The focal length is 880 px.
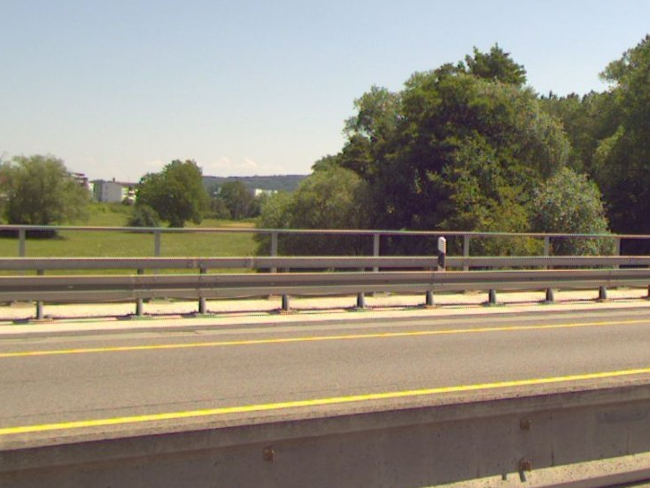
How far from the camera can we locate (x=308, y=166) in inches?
2751

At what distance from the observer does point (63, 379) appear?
805 cm

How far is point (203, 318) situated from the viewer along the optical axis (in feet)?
41.0

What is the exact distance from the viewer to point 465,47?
243 feet

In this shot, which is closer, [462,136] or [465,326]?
[465,326]

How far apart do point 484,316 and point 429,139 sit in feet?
156

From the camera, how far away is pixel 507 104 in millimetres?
60631

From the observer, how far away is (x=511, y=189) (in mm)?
62855

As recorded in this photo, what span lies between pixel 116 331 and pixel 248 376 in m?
3.54

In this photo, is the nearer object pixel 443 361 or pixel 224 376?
pixel 224 376

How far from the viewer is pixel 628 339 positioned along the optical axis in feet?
36.1

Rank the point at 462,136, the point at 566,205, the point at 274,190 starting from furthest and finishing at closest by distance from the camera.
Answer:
1. the point at 274,190
2. the point at 566,205
3. the point at 462,136

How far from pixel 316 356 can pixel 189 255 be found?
4388mm

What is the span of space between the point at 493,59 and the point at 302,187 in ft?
72.2

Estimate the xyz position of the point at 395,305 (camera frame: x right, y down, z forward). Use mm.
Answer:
(1140, 932, 14012)

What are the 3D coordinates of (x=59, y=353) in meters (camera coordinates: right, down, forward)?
(-2.78, 1.11, 9.64)

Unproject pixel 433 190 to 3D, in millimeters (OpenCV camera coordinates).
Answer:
(7560, -3563, 60580)

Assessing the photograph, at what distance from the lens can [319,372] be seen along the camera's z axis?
8646 mm

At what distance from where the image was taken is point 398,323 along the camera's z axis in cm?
1244

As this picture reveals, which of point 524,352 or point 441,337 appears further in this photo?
point 441,337

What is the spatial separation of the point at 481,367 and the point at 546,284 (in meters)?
8.15

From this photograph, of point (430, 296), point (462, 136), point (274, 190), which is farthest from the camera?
point (274, 190)

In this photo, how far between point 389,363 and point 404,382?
3.28 ft
